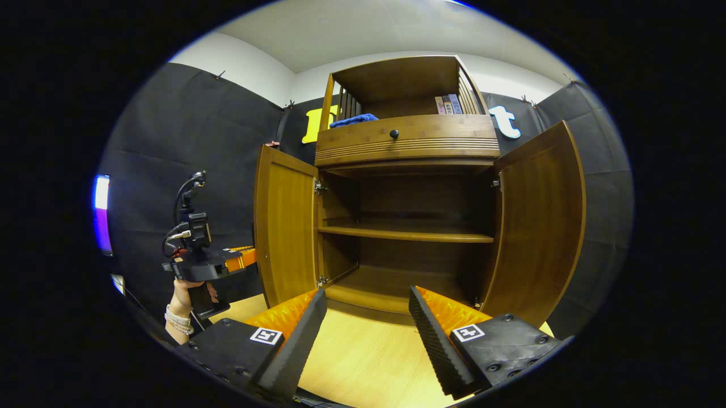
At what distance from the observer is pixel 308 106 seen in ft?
3.638

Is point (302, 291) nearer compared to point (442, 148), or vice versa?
point (442, 148)

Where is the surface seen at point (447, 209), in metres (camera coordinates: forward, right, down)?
(0.795, 0.395, 0.006)

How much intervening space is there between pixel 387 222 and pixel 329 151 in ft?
1.527

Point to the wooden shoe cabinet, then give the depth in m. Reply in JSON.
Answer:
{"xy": [405, 147], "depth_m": 0.462}

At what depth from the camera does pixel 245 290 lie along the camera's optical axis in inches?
32.78

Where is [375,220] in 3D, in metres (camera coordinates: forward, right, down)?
(0.921, 0.056, 0.072)

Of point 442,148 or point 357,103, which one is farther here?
point 357,103

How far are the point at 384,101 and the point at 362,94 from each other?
13.9 centimetres

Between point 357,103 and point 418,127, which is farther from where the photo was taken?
point 357,103

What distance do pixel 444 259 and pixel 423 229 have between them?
33.3 cm

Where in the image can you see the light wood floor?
(369,351)

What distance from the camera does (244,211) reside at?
89.5 centimetres

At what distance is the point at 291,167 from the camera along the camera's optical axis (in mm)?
443

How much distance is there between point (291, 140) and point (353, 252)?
94.6 cm

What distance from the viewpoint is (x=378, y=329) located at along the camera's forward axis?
498mm

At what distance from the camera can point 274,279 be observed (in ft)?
1.216

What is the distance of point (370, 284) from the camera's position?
73.5cm

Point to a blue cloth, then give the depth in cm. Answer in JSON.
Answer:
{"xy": [354, 119], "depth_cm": 57.7}

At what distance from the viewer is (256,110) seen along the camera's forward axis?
90.2 centimetres
